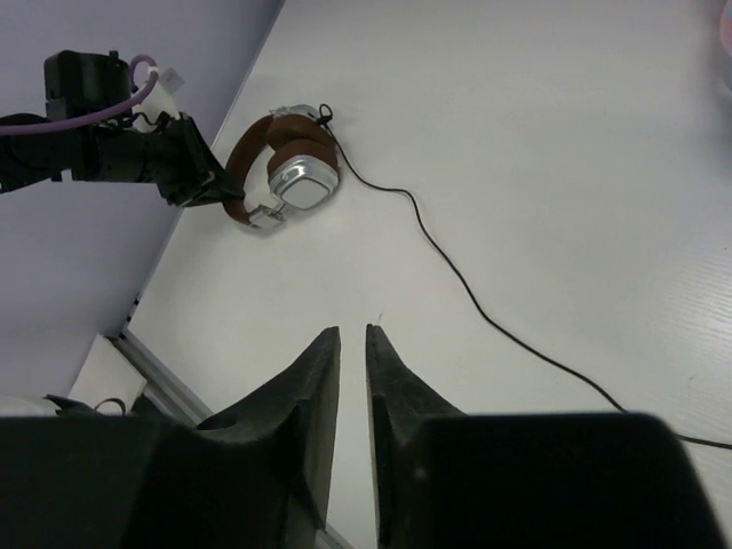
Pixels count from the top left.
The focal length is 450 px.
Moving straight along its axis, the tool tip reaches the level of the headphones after 32cm.
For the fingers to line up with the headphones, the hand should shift 6cm left.
